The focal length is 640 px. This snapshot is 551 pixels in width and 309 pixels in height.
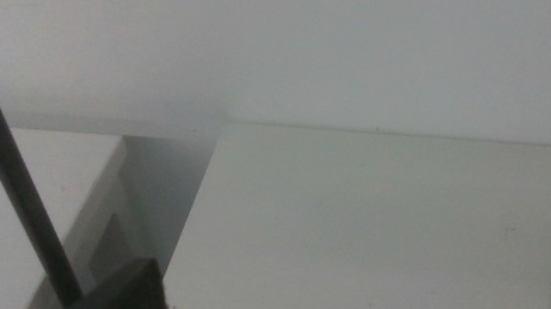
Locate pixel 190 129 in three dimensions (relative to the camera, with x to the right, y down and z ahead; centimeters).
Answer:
(-9.2, -2.7, 71.1)

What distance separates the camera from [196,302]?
0.531m

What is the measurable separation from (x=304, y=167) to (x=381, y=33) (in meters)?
0.155

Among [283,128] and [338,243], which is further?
[283,128]

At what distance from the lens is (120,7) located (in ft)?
2.055

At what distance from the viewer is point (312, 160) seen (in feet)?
2.122

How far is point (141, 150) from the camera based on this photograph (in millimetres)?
744

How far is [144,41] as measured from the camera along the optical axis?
64.7 cm

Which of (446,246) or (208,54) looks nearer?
(446,246)

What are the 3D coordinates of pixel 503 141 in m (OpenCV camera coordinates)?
(0.237, -0.014, 0.643)

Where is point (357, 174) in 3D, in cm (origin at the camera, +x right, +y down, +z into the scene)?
(8.1, 2.0, 62.8)

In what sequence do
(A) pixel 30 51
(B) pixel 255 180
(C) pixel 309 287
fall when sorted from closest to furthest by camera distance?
(C) pixel 309 287 → (B) pixel 255 180 → (A) pixel 30 51

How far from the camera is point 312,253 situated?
0.557m

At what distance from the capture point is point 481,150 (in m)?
0.641

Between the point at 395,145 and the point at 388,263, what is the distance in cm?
15.5

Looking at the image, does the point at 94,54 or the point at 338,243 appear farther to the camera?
the point at 94,54

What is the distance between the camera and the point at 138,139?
73.4 centimetres

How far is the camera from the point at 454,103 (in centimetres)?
62.3

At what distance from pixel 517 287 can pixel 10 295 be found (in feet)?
1.354

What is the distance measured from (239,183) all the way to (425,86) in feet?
0.676

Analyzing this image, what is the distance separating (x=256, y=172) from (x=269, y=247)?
0.099 m

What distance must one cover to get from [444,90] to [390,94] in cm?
5.5

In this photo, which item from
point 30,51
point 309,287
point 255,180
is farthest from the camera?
point 30,51
